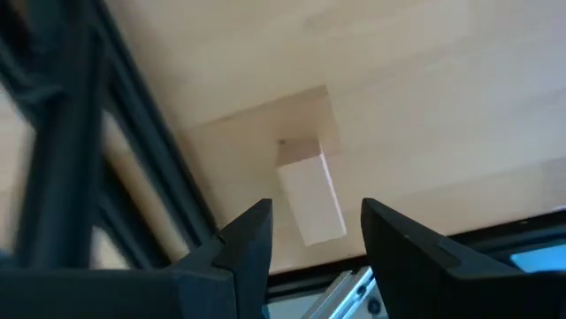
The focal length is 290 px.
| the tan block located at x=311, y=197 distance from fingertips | 79 mm. |
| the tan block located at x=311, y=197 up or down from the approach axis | Down. |
